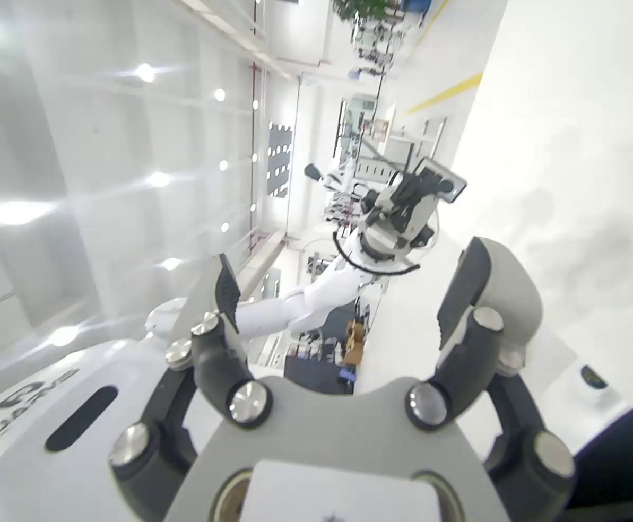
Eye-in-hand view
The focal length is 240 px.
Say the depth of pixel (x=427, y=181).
0.274 meters.
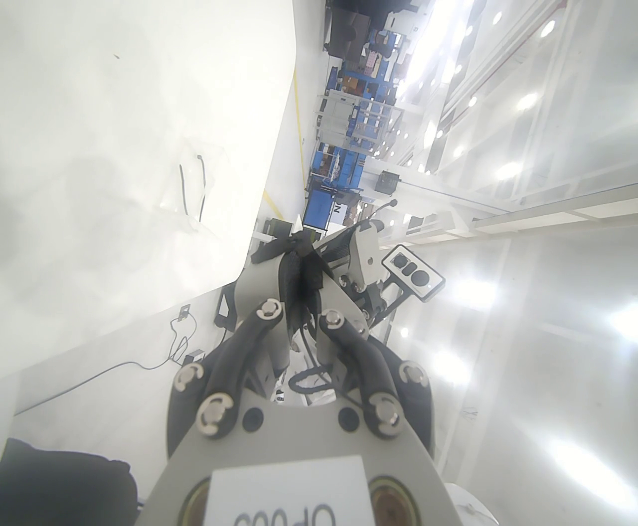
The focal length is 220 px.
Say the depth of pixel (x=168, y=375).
1.752 meters.
